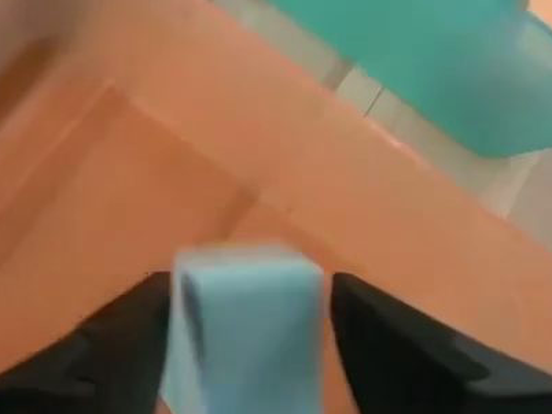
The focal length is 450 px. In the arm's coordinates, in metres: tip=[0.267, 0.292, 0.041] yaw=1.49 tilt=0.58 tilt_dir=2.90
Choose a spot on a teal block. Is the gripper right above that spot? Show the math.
Teal block: pixel (246, 326)
Going straight down, the gripper lands at: (258, 295)
Gap right in the image ≈ -0.004 m
Gap up in the image ≈ -0.007 m
Image right, in the arm's axes = (cos(yaw), sin(yaw)) = (cos(1.49), sin(1.49)) = (0.081, 0.997)
Image up, in the arm's axes = (-sin(yaw), cos(yaw)) = (-0.997, 0.081)
Move = gap right * image right + gap up * image up = -0.004 * (0.081, 0.997) + (-0.007) * (-0.997, 0.081) = (0.007, -0.005) m
Target = tip + move = (0.267, 0.292) + (0.007, -0.005) = (0.274, 0.287) m
Distance to move = sqrt(0.007^2 + (-0.005)^2) = 0.009 m
Lined up (within 0.02 m)? 0.009 < 0.02, so yes
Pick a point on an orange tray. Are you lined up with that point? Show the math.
Orange tray: pixel (50, 145)
Going straight down, the gripper lands at: (258, 295)
Gap right in the image ≈ -0.067 m
Gap up in the image ≈ 0.056 m
Image right, in the arm's axes = (cos(yaw), sin(yaw)) = (cos(1.49), sin(1.49)) = (0.081, 0.997)
Image up, in the arm's axes = (-sin(yaw), cos(yaw)) = (-0.997, 0.081)
Move = gap right * image right + gap up * image up = -0.067 * (0.081, 0.997) + 0.056 * (-0.997, 0.081) = (-0.061, -0.062) m
Target = tip + move = (0.267, 0.292) + (-0.061, -0.062) = (0.206, 0.230) m
Distance to move = sqrt((-0.061)^2 + (-0.062)^2) = 0.087 m
Lined up (within 0.02 m)? 0.087 >= 0.02, so no
